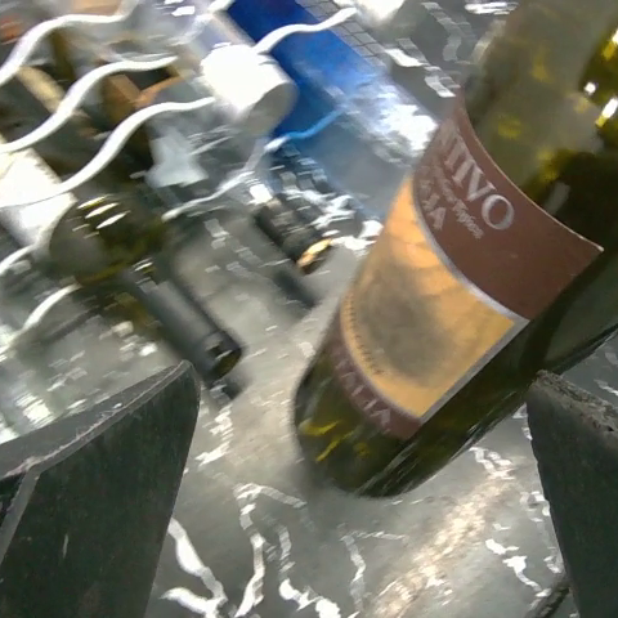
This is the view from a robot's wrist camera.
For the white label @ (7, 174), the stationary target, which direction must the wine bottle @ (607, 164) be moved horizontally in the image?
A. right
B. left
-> B.
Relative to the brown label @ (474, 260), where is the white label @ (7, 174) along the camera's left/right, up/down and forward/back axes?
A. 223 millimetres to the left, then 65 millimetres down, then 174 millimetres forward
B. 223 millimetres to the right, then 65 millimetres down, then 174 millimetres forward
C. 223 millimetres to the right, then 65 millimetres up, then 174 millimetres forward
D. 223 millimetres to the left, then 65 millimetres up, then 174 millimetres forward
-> D.
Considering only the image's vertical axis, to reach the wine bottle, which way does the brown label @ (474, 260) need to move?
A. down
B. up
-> B.
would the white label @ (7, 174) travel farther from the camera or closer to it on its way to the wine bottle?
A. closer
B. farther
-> A.
